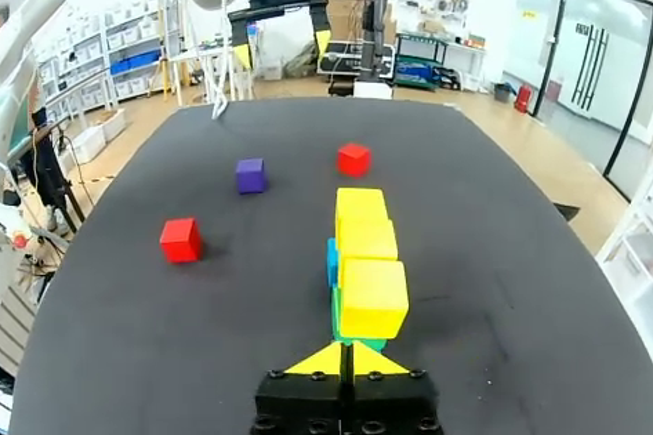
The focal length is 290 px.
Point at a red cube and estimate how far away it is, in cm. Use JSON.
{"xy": [181, 242], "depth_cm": 22.5}
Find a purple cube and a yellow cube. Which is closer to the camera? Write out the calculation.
Purple cube: at (249, 171), depth ~ 30.8 cm
Yellow cube: at (374, 290), depth ~ 13.4 cm
Compare the depths: 13.4 < 30.8
Closer: yellow cube
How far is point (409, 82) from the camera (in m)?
3.52
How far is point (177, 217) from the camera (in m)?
0.29
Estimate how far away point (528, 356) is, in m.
0.20
